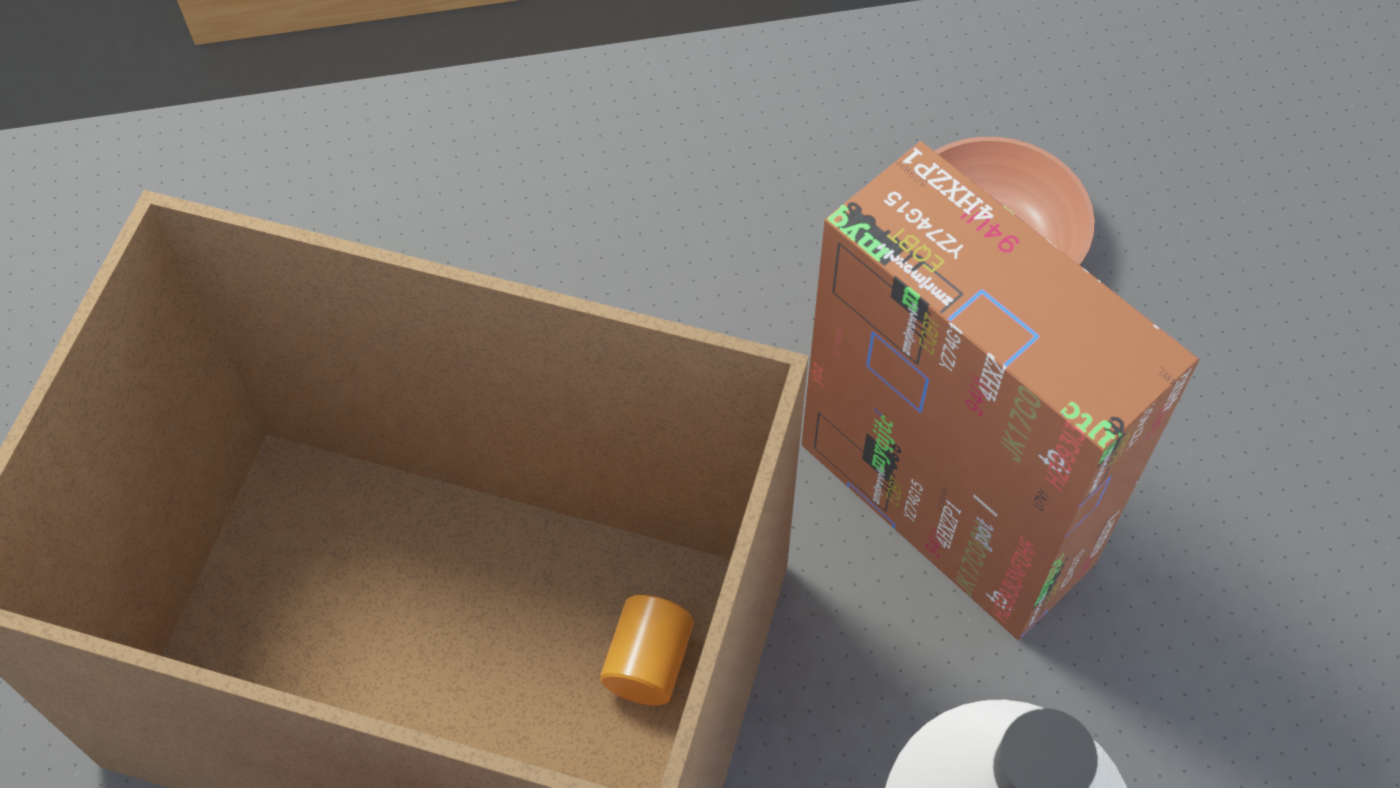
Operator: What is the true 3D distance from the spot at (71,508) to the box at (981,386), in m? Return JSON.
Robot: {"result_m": 0.397}
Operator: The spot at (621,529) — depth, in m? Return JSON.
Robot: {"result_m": 0.889}
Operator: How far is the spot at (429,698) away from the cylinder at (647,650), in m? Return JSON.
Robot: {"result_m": 0.117}
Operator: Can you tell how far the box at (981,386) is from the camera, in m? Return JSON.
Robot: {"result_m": 0.716}
